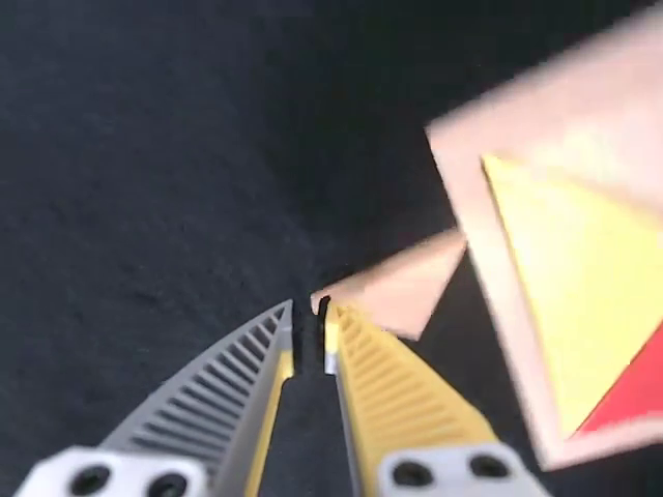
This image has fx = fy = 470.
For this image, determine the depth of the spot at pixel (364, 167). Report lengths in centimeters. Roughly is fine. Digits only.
13
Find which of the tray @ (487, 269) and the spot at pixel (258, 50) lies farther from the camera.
tray @ (487, 269)
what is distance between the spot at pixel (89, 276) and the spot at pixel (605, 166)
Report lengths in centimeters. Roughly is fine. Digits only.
15
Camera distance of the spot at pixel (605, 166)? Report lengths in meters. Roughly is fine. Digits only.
0.13
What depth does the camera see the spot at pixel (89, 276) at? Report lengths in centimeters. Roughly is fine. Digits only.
15
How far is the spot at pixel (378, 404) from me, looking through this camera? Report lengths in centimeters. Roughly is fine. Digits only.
9
